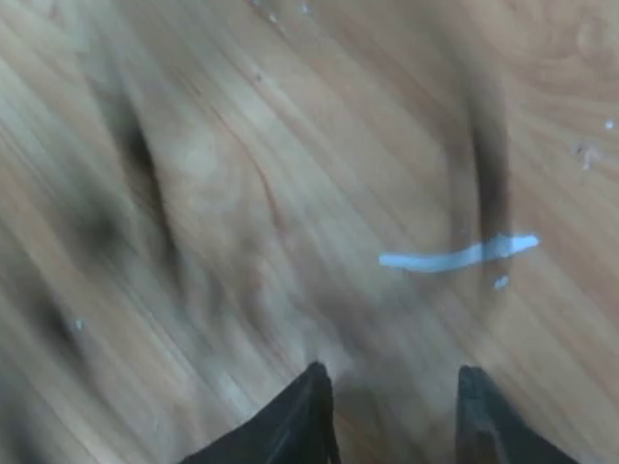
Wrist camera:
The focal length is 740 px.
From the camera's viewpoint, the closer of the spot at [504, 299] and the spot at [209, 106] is the spot at [504, 299].
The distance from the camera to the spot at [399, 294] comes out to sixteen centimetres.
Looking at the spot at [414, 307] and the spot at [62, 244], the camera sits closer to the spot at [414, 307].
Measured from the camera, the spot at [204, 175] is eighteen centimetres away.
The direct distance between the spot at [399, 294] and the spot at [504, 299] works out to two centimetres.
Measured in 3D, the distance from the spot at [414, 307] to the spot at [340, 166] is four centimetres.
